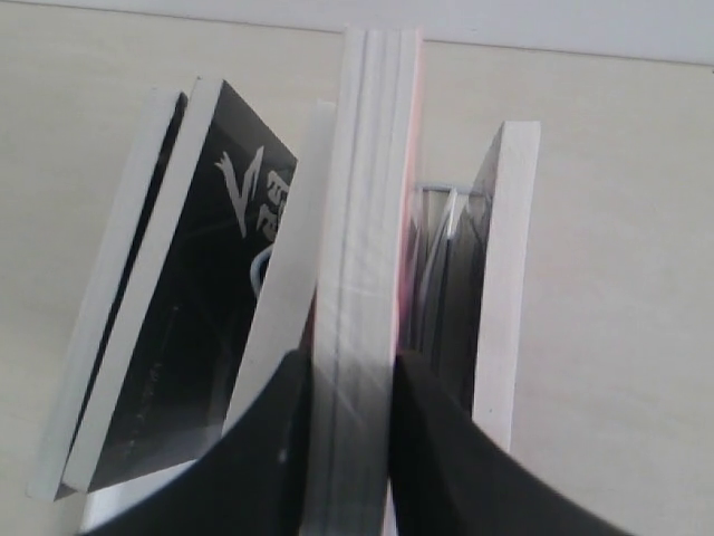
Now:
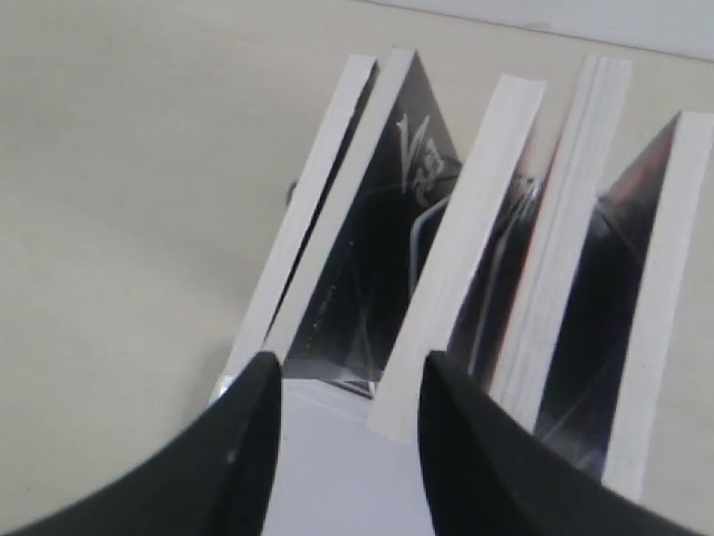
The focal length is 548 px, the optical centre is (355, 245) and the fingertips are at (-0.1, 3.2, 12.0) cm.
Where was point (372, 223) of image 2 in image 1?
[202, 279]
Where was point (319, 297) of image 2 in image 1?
[136, 386]
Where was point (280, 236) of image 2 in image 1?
[81, 315]
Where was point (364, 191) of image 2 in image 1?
[177, 242]
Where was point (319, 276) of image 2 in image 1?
[129, 365]
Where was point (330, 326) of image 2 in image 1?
[170, 402]
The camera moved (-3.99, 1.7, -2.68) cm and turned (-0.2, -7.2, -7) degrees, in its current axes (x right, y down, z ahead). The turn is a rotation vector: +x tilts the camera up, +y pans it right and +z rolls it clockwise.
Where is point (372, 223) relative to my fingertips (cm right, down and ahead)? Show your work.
In image 1: (202, 279)
Lens distortion: small
Without the rotation = (202, 279) rotated by (0.2, 7.2, 7) degrees = (271, 262)
Disparity in x = 271 - 372 = -101 px
Pixels from centre = 271 - 355 = -84 px
Depth = (focal length * move right - pixels from centre * move ahead) / disparity = (548 * (-3.99) - (-84) * (-2.68)) / (-101) = (-2186.52 - 225.12) / (-101) = -2411.64 / (-101) = 23.9 cm
Right of the camera = (x - centre x) * depth / focal length = (372 - 355) * 23.9 / 548 = 0.7 cm
Down from the camera = (y - centre y) * depth / focal length = (223 - 245) * 23.9 / 548 = -1.0 cm
From the fingertips = (right, down, depth) - fingertips = (0.7, -1.0, 23.9) - (-0.1, 3.2, 12.0) = (0.8, -4.2, 11.9) cm
Between the fingers? no
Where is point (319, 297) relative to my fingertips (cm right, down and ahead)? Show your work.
In image 1: (136, 386)
Lens distortion: small
Without the rotation = (136, 386) rotated by (0.2, 7.2, 7) degrees = (198, 356)
Disparity in x = 198 - 319 = -121 px
Pixels from centre = 198 - 355 = -157 px
Depth = (focal length * move right - pixels from centre * move ahead) / disparity = (548 * (-3.99) - (-157) * (-2.68)) / (-121) = (-2186.52 - 420.76) / (-121) = -2607.28 / (-121) = 21.5 cm
Right of the camera = (x - centre x) * depth / focal length = (319 - 355) * 21.5 / 548 = -1.4 cm
Down from the camera = (y - centre y) * depth / focal length = (297 - 245) * 21.5 / 548 = 2.0 cm
From the fingertips = (right, down, depth) - fingertips = (-1.4, 2.0, 21.5) - (-0.1, 3.2, 12.0) = (-1.3, -1.2, 9.5) cm
Between the fingers? no
